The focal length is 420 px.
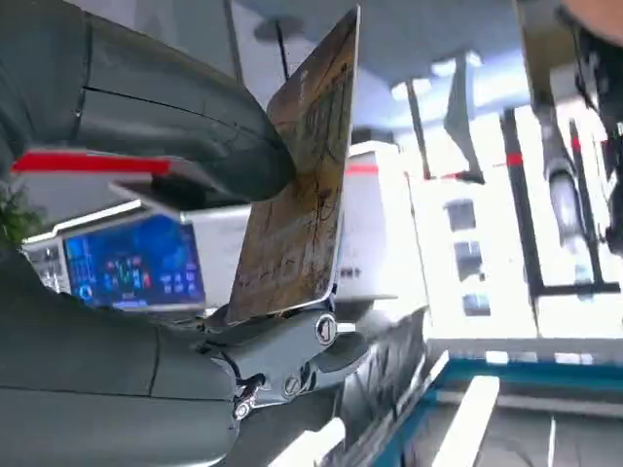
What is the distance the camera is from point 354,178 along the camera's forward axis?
194.12 inches

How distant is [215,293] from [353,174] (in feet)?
7.60

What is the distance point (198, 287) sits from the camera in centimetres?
544.1

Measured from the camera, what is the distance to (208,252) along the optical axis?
5.41m

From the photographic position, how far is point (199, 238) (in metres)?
5.43

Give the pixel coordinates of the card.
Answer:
(302,185)

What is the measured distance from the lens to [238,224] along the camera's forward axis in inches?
207.03

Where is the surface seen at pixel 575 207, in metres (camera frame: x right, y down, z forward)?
(0.960, -0.094, 1.597)

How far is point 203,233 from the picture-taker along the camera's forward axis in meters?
5.41

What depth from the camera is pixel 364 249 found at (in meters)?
4.93

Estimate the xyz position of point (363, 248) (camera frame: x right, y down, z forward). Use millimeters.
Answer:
(591, 176, 4937)

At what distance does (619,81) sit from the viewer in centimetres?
154.3
